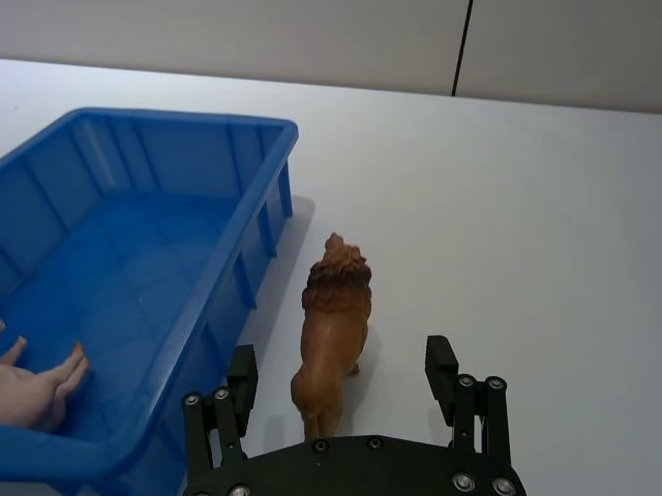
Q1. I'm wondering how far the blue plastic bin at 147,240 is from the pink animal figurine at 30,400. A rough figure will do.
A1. 0.14 meters

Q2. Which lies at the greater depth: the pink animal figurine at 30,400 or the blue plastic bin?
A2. the blue plastic bin

